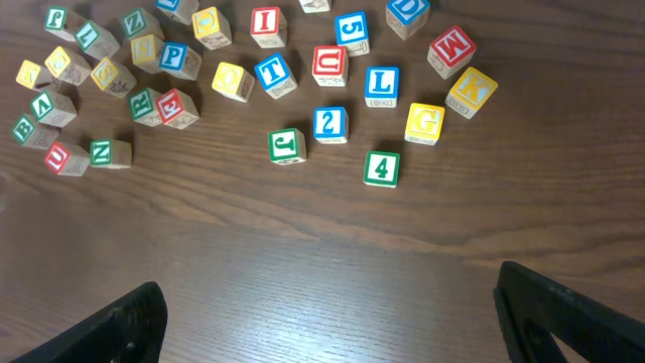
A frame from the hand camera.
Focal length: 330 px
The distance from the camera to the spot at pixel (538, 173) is 0.301 m.
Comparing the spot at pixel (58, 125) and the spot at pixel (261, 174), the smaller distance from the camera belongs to the spot at pixel (261, 174).
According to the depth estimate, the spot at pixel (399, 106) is 0.333 m from the camera.
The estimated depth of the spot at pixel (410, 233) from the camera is 0.320 m.
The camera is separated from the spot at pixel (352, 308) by 0.326 m.
